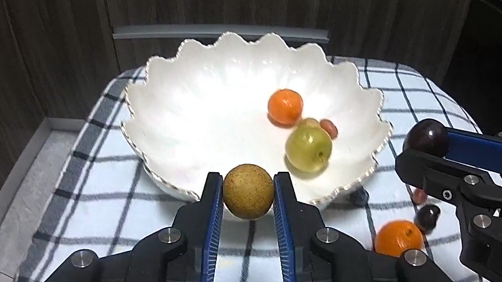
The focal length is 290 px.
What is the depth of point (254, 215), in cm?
10.9
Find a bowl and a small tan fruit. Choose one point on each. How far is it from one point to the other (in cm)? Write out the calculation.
Bowl: pixel (199, 119), depth ≈ 35.7 cm
Small tan fruit: pixel (246, 185), depth ≈ 10.6 cm
Gap across the image ≈ 6.1 cm
Depth gap = 35.7 - 10.6 = 25.1 cm
Distance = √(gap across the image² + depth gap²) = √(6.1² + 25.1²) = 25.8 cm
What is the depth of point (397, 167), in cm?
13.5
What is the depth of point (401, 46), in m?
0.74
